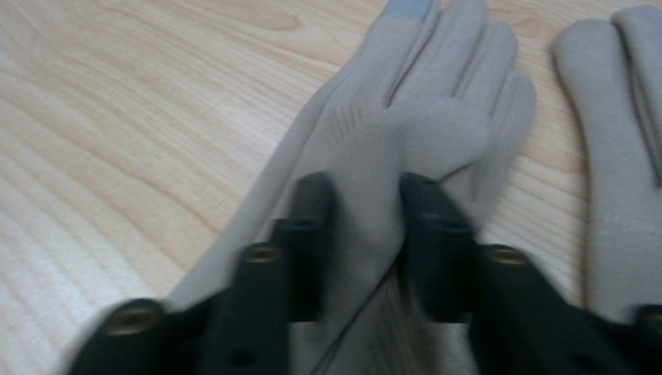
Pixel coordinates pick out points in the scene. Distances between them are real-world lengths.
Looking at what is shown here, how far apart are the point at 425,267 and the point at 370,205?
0.024 metres

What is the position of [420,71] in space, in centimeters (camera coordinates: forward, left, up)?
(11.5, -3.1, 3.9)

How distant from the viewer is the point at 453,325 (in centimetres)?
8.1

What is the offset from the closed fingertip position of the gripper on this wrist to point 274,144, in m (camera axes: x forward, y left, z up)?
(0.012, 0.029, 0.022)

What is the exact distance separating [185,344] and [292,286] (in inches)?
0.83

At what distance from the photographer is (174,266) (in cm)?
11.0

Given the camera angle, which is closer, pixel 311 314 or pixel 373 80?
pixel 311 314

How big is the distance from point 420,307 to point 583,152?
9.6 centimetres

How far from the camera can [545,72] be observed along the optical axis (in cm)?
14.1

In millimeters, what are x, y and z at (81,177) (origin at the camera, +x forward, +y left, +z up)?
(126, 93, 4)

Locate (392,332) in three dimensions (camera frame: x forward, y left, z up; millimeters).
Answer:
(81, -15, -35)

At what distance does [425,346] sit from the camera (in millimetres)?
79

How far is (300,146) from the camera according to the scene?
110mm

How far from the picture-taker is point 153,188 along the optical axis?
4.83 inches

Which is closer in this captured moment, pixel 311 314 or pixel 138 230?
pixel 311 314

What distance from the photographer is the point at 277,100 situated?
139mm

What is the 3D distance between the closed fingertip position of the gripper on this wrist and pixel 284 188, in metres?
0.025

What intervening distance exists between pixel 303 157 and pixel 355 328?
0.172 ft

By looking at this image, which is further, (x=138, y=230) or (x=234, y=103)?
(x=234, y=103)

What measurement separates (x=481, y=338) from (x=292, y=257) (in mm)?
39

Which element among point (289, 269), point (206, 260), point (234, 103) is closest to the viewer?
point (289, 269)

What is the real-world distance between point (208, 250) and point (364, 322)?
0.167 feet

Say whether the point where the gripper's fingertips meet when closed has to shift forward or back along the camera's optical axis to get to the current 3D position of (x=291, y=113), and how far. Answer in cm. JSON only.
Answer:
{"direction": "forward", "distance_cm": 2.3}

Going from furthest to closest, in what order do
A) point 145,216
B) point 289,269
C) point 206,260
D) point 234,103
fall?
point 234,103 > point 145,216 > point 206,260 > point 289,269

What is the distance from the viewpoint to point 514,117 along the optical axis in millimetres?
111

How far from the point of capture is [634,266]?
0.082 meters

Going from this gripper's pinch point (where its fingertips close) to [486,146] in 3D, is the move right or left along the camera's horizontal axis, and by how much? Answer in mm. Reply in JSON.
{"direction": "right", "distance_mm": 36}
